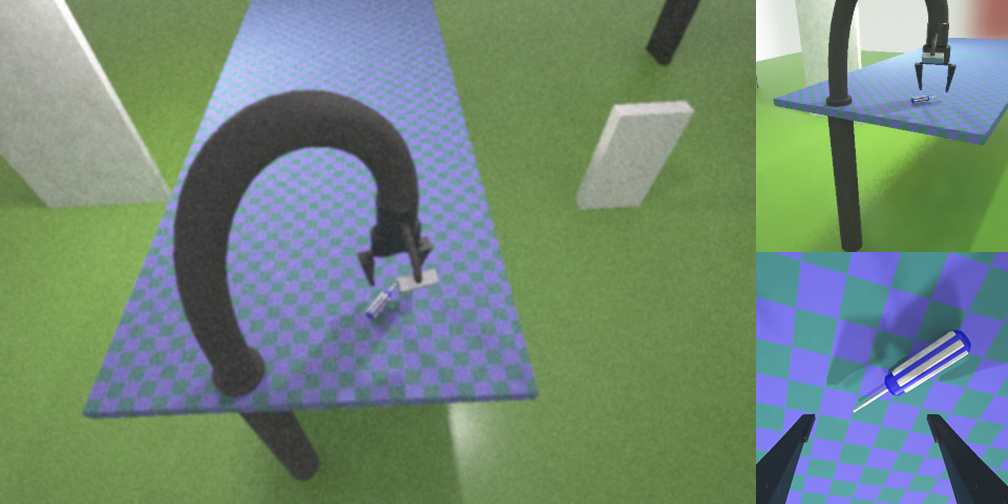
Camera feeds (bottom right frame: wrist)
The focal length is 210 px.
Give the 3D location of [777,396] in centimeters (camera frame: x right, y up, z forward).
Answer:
(-8.9, -1.6, 17.4)

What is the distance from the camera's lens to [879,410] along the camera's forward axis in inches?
7.50

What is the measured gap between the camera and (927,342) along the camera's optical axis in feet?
0.53

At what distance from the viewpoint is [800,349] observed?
15.6 cm

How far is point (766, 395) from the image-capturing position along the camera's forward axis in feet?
0.57

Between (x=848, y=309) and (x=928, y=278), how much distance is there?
0.06 meters

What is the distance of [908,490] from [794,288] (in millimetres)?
242

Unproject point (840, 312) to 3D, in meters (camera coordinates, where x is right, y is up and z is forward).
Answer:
(-0.029, 0.046, 0.146)

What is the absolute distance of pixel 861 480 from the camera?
0.24 metres

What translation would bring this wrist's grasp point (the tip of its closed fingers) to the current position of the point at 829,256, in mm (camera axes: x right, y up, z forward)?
(-25, 103, -24)

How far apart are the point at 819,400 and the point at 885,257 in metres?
0.12

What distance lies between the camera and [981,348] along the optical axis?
0.17 m

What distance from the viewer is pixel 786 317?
0.472 feet

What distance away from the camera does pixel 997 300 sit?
0.15m

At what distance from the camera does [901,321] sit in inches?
6.01

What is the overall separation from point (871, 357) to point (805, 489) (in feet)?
0.59

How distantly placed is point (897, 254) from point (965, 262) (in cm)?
4.4

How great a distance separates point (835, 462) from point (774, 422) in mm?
76

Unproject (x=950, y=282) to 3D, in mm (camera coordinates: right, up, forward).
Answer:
(45, 63, 143)
